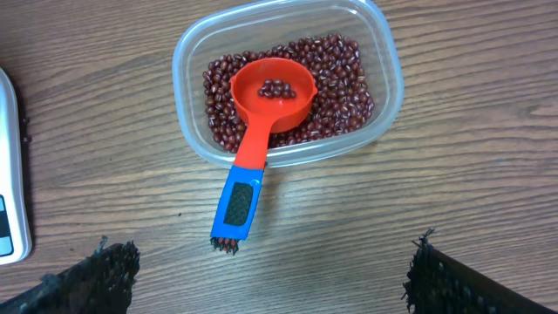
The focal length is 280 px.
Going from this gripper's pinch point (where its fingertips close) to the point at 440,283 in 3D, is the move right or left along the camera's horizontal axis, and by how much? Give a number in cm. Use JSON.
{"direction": "right", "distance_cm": 4.7}

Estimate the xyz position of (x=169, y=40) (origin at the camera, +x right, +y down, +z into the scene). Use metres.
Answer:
(-0.109, -0.117, 0.287)

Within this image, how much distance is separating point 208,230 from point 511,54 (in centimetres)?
32.5

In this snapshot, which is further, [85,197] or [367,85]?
[85,197]

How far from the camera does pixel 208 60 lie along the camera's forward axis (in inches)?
9.13

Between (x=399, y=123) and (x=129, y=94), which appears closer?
(x=399, y=123)

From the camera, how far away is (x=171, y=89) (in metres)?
0.279

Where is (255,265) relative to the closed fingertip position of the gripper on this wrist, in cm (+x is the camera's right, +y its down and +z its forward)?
(-1.8, 6.3, 15.7)

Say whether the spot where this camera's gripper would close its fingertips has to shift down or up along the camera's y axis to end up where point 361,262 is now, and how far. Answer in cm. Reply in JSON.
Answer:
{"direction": "down", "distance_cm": 5.9}

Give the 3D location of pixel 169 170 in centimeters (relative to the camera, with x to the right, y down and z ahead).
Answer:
(-10.2, 1.4, 26.8)

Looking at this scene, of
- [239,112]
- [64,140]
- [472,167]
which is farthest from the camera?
[64,140]

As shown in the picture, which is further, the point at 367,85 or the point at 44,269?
the point at 44,269

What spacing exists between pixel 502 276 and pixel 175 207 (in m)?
0.292

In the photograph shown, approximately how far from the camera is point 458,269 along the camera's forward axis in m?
0.074

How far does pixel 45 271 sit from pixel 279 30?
0.999 ft

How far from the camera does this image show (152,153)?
10.70 inches

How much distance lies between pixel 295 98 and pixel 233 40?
0.068 meters

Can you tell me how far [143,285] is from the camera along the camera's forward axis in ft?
0.839

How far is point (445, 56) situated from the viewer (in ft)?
0.873

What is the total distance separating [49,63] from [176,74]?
0.629ft

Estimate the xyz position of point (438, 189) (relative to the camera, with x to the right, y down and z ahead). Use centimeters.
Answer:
(14.4, 3.0, 25.1)

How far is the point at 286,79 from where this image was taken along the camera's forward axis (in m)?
0.242

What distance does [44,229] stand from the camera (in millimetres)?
268

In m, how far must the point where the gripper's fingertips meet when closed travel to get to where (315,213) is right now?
0.164

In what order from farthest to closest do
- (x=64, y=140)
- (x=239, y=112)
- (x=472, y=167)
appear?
(x=64, y=140)
(x=472, y=167)
(x=239, y=112)

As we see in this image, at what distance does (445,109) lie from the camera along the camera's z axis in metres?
0.259

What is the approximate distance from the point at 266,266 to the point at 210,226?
0.203ft
